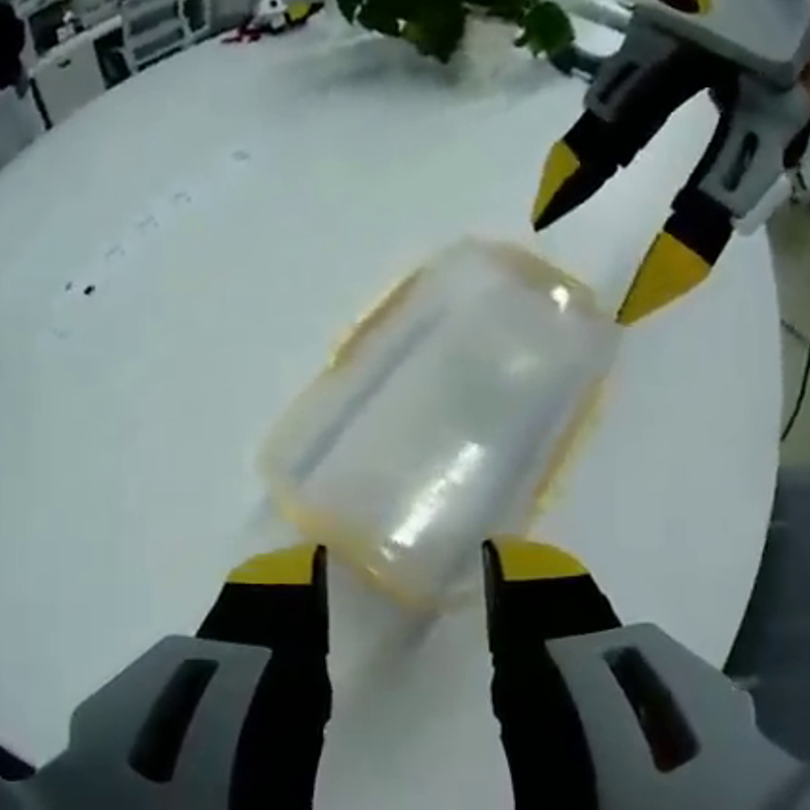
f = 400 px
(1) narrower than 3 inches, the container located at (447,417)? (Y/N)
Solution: N.
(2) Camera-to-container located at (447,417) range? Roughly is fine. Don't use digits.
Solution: Nine inches.
